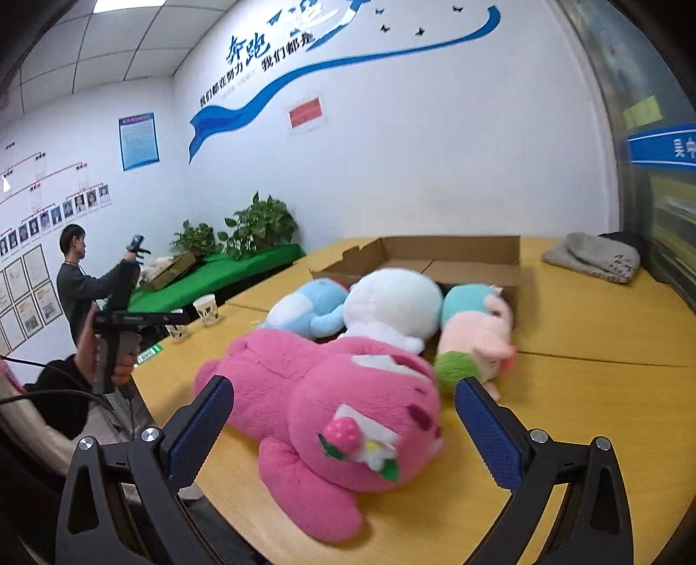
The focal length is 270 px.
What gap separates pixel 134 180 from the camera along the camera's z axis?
1609mm

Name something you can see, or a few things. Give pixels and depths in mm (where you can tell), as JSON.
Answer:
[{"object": "white plush", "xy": [394, 307], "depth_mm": 341}, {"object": "blue plush", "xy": [304, 308], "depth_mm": 424}, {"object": "pig", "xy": [476, 335], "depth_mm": 260}, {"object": "open cardboard box", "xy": [438, 256], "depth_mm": 712}, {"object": "grey cloth", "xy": [592, 256]}, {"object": "pink bear", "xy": [330, 400], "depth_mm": 172}]

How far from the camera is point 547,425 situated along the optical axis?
0.658 ft

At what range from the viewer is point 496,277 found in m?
0.553

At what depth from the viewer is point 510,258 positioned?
1.962 ft

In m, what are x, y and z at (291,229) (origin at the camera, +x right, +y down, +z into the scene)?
(-0.312, -0.413, 1.509)

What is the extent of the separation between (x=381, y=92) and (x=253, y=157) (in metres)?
0.925

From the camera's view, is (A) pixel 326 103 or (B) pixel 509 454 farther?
(A) pixel 326 103

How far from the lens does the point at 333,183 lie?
4.136 ft

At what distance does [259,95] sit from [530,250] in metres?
1.650

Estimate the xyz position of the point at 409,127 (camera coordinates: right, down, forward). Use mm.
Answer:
(273, -725, 938)

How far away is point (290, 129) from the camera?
4.089 ft

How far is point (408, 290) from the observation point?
1.148ft

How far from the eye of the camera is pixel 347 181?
121.2 centimetres

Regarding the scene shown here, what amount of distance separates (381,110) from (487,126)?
0.466 meters

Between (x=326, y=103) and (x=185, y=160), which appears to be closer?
(x=326, y=103)

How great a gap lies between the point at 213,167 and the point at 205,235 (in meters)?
0.579

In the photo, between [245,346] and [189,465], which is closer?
[189,465]
